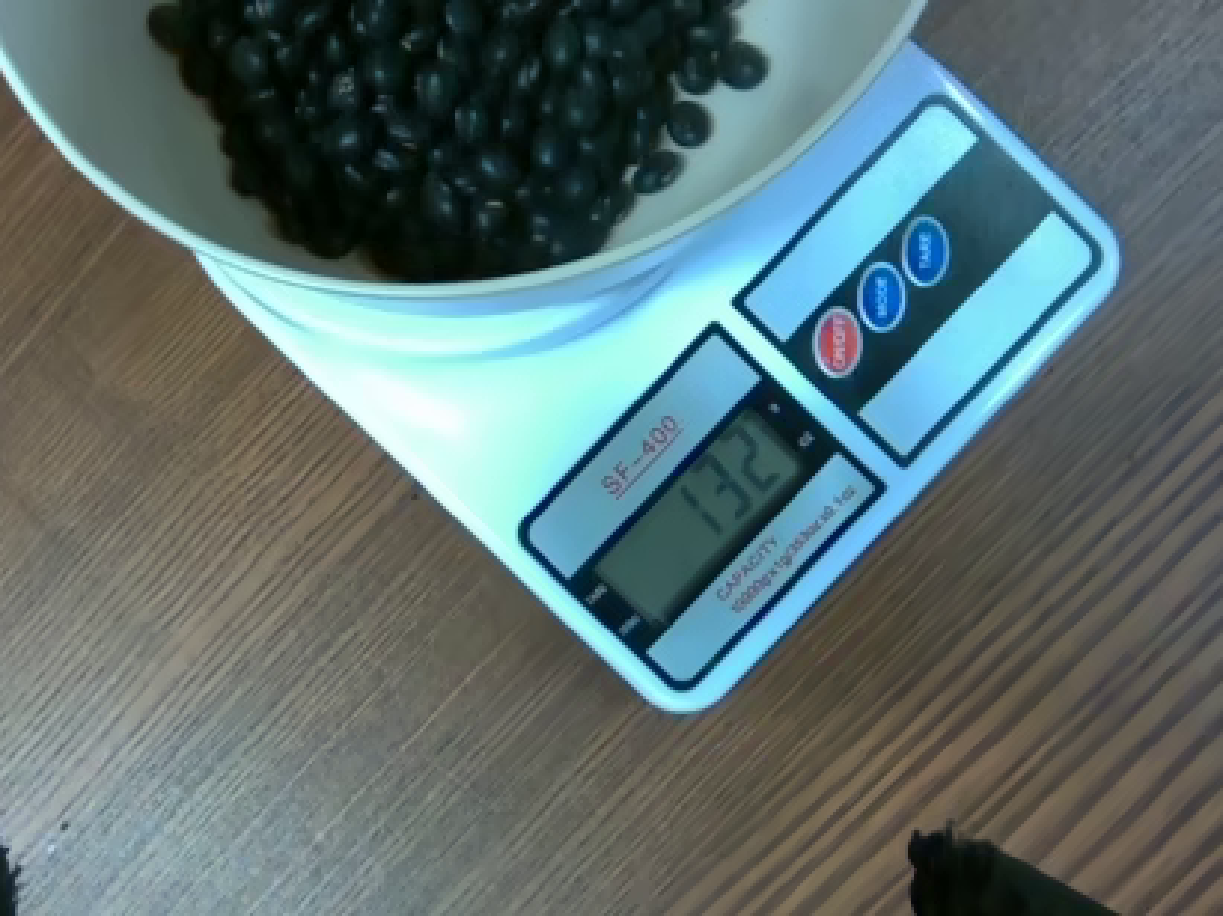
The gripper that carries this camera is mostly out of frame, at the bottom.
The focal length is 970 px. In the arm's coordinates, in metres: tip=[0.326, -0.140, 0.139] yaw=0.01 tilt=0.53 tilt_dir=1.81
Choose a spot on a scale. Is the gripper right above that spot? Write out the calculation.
Scale: at (676, 432)
Spot straight below the gripper: (560, 708)
Gap right in the image ~ 0.028 m
Gap up in the image ~ 0.066 m
Image right, in the arm's axes = (cos(yaw), sin(yaw)) = (cos(0.01), sin(0.01)) = (1.000, 0.010)
Image up, in the arm's axes = (-sin(yaw), cos(yaw)) = (-0.010, 1.000)
Move = gap right * image right + gap up * image up = 0.028 * (1.000, 0.010) + 0.066 * (-0.010, 1.000) = (0.027, 0.066) m
Target = tip + move = (0.326, -0.140) + (0.027, 0.066) = (0.353, -0.074) m
Length of the move = sqrt(0.027**2 + 0.066**2) = 0.071 m
Lined up (within 0.02 m)? 0.071 >= 0.02, so no
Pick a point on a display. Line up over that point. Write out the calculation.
Display: at (715, 504)
Spot straight below the gripper: (560, 708)
Gap right in the image ~ 0.036 m
Gap up in the image ~ 0.050 m
Image right, in the arm's axes = (cos(yaw), sin(yaw)) = (cos(0.01), sin(0.01)) = (1.000, 0.010)
Image up, in the arm's axes = (-sin(yaw), cos(yaw)) = (-0.010, 1.000)
Move = gap right * image right + gap up * image up = 0.036 * (1.000, 0.010) + 0.050 * (-0.010, 1.000) = (0.035, 0.050) m
Target = tip + move = (0.326, -0.140) + (0.035, 0.050) = (0.361, -0.090) m
Length of the move = sqrt(0.035**2 + 0.050**2) = 0.061 m
Lined up before the move (within 0.02 m)? 0.061 >= 0.02, so no
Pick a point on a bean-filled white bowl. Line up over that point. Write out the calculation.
Bean-filled white bowl: at (120, 117)
Spot straight below the gripper: (560, 708)
Gap right in the image ~ -0.079 m
Gap up in the image ~ 0.118 m
Image right, in the arm's axes = (cos(yaw), sin(yaw)) = (cos(0.01), sin(0.01)) = (1.000, 0.010)
Image up, in the arm's axes = (-sin(yaw), cos(yaw)) = (-0.010, 1.000)
Move = gap right * image right + gap up * image up = -0.079 * (1.000, 0.010) + 0.118 * (-0.010, 1.000) = (-0.080, 0.117) m
Target = tip + move = (0.326, -0.140) + (-0.080, 0.117) = (0.246, -0.023) m
Length of the move = sqrt((-0.080)**2 + 0.117**2) = 0.142 m
Lined up before the move (within 0.02 m)? 0.142 >= 0.02, so no
